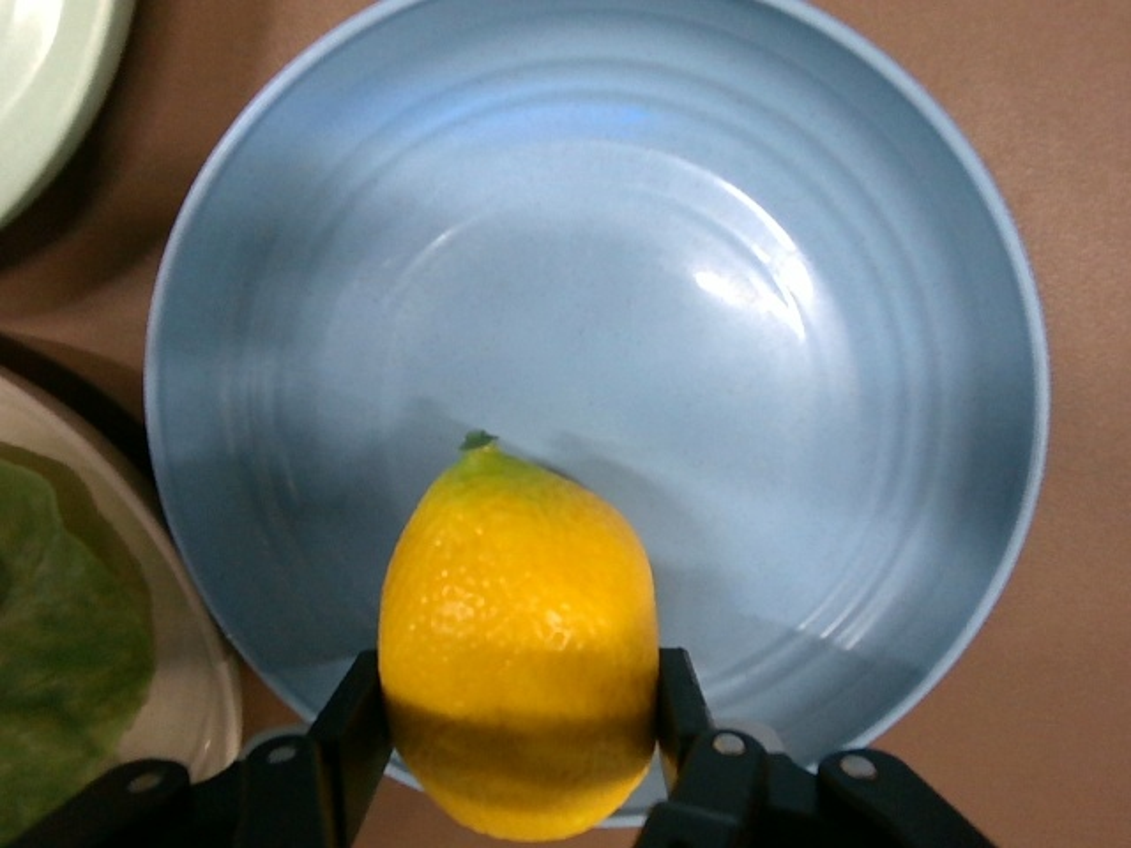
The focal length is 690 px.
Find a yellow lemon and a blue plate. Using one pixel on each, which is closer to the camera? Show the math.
Yellow lemon: at (516, 638), depth ≈ 12.6 cm
Blue plate: at (707, 265), depth ≈ 15.6 cm
Comparison: 12.6 < 15.6
Closer: yellow lemon
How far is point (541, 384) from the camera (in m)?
0.17
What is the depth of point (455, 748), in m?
0.13
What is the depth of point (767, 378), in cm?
16.2
